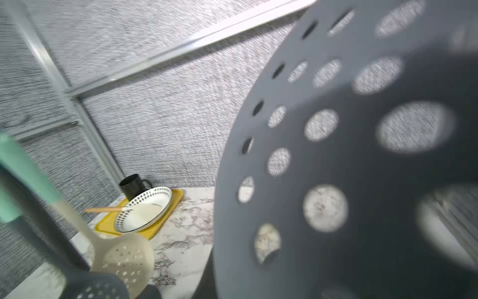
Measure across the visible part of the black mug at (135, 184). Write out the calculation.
Physical size ≈ 9.8 cm
Edge pixels: (129, 175), (140, 193)
Apparent size = √((140 − 129)² + (193 − 175)²) = 21 px
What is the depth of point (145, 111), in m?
0.666
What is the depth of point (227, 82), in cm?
51.0
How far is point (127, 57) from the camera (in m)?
0.580
